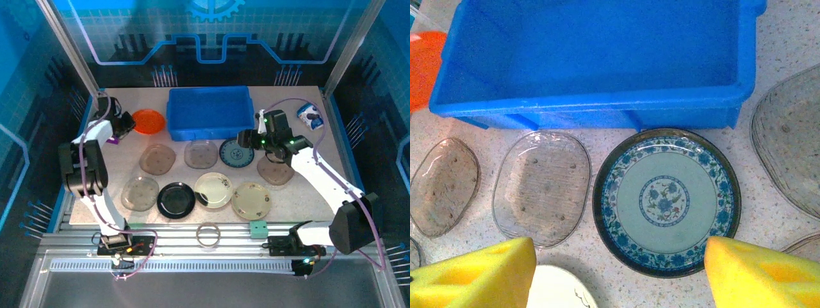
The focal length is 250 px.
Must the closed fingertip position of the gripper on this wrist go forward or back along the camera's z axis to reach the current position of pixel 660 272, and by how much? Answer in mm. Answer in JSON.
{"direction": "forward", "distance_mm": 145}

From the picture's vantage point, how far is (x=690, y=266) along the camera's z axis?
0.231 metres

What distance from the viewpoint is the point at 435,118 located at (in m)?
0.464

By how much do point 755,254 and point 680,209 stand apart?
0.616 ft

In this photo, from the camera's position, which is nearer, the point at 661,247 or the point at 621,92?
the point at 621,92

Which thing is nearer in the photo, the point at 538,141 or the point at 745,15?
the point at 745,15

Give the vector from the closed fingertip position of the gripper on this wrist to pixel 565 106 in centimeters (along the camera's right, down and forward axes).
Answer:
(-4.8, -8.0, 13.7)

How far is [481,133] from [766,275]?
432mm

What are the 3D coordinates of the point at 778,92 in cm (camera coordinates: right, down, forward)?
(16.6, -6.6, 25.4)

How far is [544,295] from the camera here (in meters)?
0.292

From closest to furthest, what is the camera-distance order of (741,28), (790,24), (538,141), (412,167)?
(741,28)
(790,24)
(538,141)
(412,167)

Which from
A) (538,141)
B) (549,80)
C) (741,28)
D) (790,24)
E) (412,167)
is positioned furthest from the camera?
(412,167)

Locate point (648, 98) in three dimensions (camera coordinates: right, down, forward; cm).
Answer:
(2.5, -4.6, 19.8)

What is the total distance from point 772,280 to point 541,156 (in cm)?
32.1

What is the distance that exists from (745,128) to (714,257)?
0.210m

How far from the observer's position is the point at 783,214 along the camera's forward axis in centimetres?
22.7

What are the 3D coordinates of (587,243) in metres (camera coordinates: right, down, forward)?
(-0.033, 0.100, 0.289)

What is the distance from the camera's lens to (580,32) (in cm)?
37.1

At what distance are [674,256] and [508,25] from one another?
1.366 ft

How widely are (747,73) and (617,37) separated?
219mm

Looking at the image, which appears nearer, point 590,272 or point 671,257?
point 671,257

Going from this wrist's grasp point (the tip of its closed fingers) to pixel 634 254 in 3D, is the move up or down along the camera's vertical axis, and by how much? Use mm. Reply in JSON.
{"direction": "down", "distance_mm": 66}

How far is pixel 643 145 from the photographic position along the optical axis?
285 millimetres

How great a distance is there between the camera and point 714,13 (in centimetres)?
29.9

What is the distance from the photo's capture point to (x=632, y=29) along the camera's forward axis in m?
0.338

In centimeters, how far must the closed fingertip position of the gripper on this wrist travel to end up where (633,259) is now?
17.5

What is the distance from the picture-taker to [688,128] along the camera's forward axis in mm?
274
